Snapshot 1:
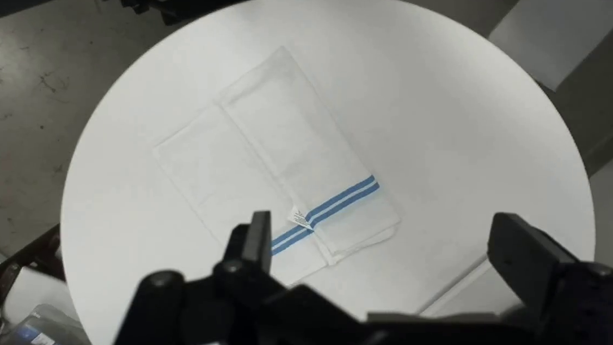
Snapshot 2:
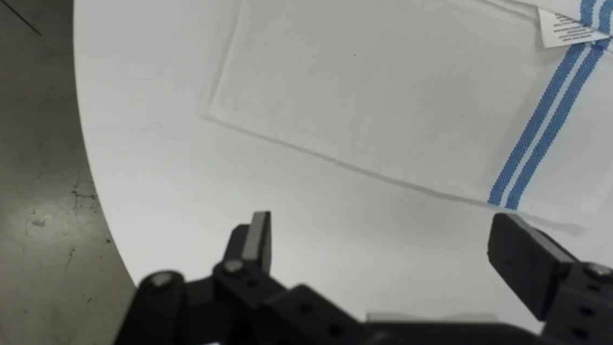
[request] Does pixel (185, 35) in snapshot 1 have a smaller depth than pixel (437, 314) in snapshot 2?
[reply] Nope.
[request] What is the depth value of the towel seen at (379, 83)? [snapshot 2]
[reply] ~31.0 centimeters.
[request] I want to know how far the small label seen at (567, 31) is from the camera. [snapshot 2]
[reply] ~27.9 centimeters.
